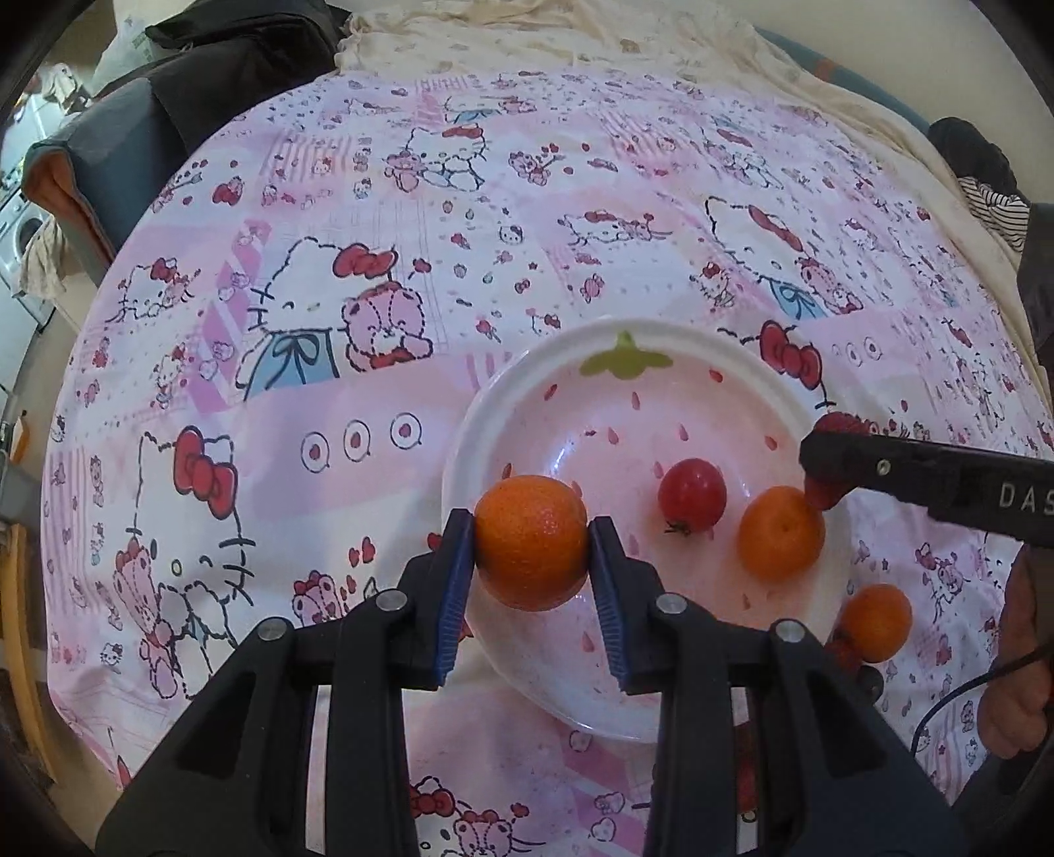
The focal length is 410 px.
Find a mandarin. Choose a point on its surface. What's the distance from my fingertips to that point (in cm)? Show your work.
Where the fingertips would meet: at (529, 529), depth ≈ 13.1 cm
Mandarin: at (530, 541), depth ≈ 10.6 cm
Forward = object depth − fingertip depth = 10.6 − 13.1 = -2.5 cm
Right of the fingertips ≈ 0.0 cm
Down from the fingertips ≈ -0.3 cm
Total distance = √(forward² + right² + down²) = √((-2.5)² + 0.0² + (-0.3)²) = 2.5 cm
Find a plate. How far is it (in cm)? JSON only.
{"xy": [460, 461], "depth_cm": 16.1}
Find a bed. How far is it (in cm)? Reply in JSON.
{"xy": [394, 263], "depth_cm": 21.9}
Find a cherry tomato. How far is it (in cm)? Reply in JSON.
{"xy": [692, 495], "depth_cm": 16.1}
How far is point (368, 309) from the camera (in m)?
0.19
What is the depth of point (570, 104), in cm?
37.3
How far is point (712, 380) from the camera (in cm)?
20.4
